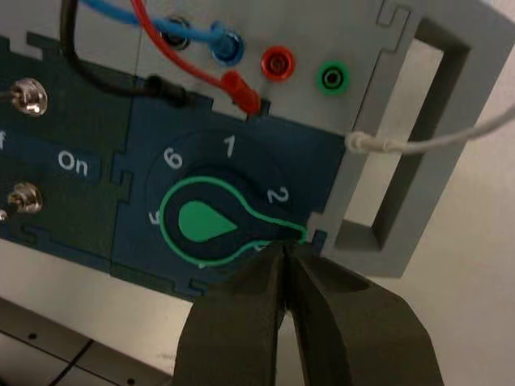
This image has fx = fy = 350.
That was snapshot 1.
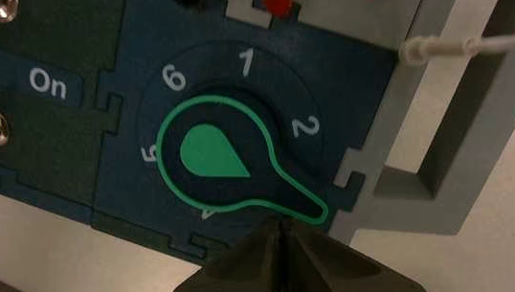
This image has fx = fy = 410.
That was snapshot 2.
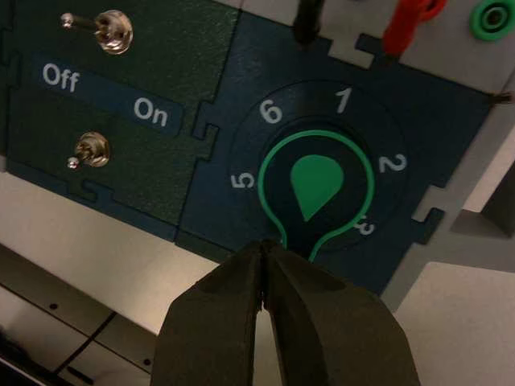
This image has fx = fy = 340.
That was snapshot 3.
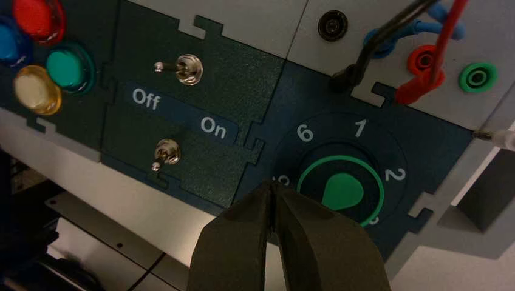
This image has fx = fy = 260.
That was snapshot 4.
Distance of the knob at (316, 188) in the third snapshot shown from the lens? 4.9 in.
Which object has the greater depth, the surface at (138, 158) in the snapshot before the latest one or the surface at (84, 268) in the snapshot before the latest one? The surface at (84, 268) in the snapshot before the latest one.
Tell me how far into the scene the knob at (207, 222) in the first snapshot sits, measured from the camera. 5.8 in.
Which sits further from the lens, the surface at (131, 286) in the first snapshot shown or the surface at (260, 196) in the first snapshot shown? The surface at (131, 286) in the first snapshot shown.
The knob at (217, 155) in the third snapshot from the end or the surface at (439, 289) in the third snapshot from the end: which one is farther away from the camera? The surface at (439, 289) in the third snapshot from the end.
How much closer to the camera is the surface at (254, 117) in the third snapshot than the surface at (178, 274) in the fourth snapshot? 12.1 in.
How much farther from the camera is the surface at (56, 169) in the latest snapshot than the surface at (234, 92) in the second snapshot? 6.4 in.
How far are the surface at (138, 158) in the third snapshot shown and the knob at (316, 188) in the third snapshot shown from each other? 3.3 in.
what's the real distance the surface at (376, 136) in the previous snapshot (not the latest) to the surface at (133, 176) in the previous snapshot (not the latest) 4.3 in.
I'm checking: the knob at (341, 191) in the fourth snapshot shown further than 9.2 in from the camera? No.
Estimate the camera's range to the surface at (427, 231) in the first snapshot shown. 9.7 in.
